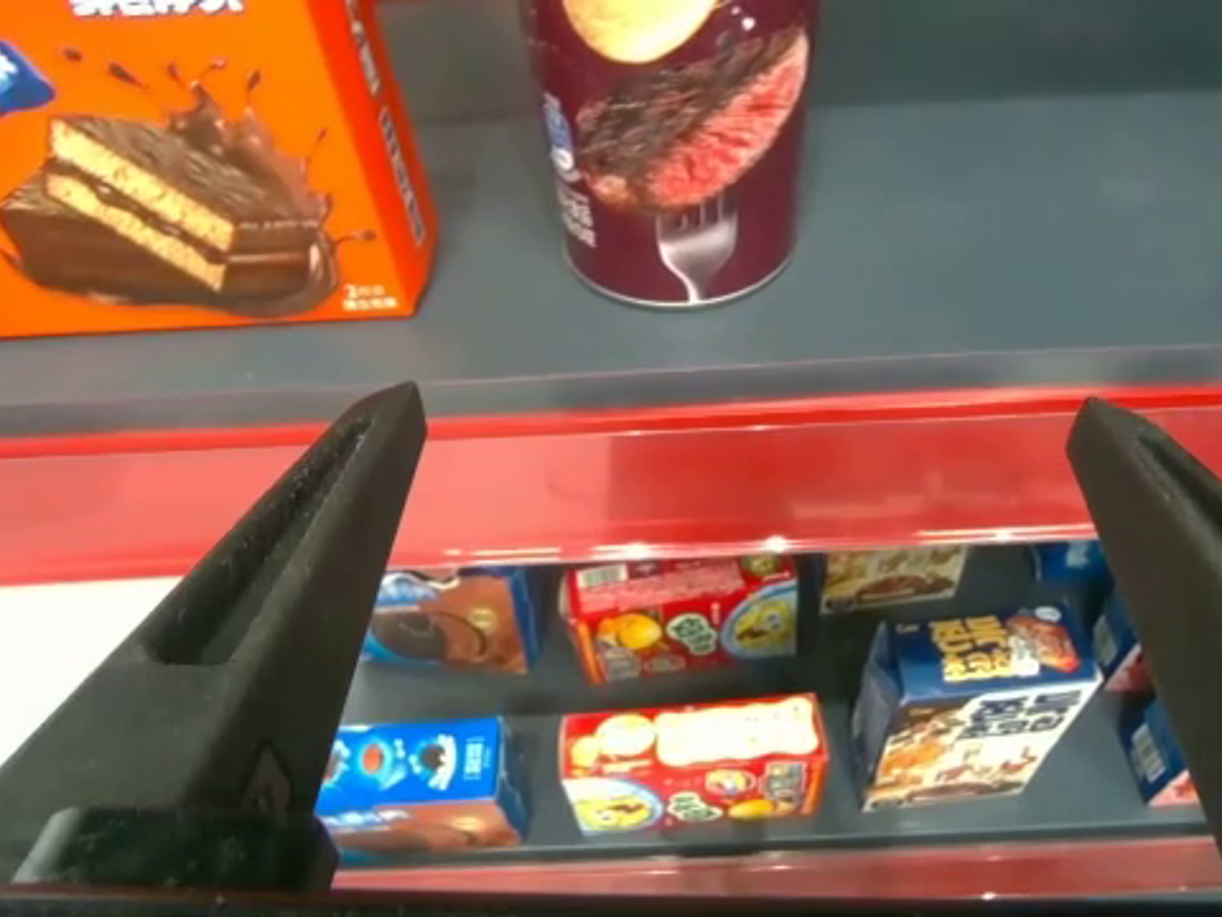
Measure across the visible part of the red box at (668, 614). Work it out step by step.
Actual size ~ 15.0 cm
Edges: (568, 627), (795, 599)
Size in pixels = sqrt((795 - 568)**2 + (627 - 599)**2) = 229 px
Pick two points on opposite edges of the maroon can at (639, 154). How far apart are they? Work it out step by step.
Actual size ~ 6.0 cm
Edges: (551, 154), (798, 154)
Size in pixels = 798 - 551 = 247 px
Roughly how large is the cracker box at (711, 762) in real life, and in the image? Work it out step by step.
Actual size ~ 14.7 cm
Edges: (564, 776), (825, 753)
Size in pixels = sqrt((825 - 564)**2 + (776 - 753)**2) = 262 px
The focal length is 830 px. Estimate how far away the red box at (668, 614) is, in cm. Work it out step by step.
Distance = focal length * actual size / size in pixels = 830 * 15.0 / 229 = 54.4 cm
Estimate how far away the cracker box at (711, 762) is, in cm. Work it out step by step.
Distance = focal length * actual size / size in pixels = 830 * 14.7 / 262 = 46.6 cm
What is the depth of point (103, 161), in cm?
18.9
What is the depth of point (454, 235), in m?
0.245
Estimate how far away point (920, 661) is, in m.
0.422
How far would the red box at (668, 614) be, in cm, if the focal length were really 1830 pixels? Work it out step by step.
Distance = focal length * actual size / size in pixels = 1830 * 15.0 / 229 = 119.9 cm
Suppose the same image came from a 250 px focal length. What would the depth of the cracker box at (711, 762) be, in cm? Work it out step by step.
Distance = focal length * actual size / size in pixels = 250 * 14.7 / 262 = 14.0 cm
